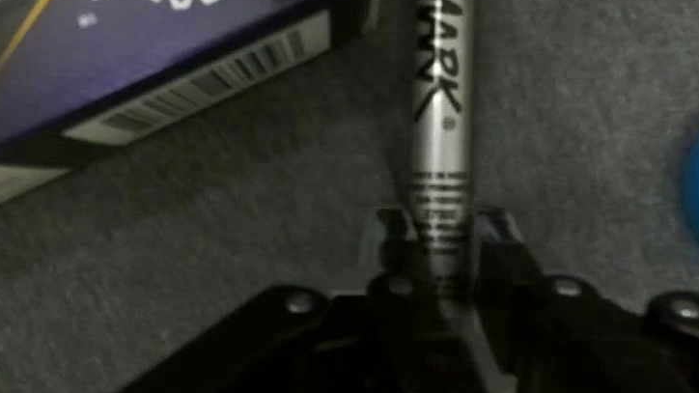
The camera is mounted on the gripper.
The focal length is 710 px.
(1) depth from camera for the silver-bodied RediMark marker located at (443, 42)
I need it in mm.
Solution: Roughly 158 millimeters.
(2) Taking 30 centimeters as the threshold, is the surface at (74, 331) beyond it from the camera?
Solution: no
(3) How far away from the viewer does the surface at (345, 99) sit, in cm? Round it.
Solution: Somewhere near 17 centimeters.
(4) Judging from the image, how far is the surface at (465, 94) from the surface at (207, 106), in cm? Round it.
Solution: About 6 centimeters.
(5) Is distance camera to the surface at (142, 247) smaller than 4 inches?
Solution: no
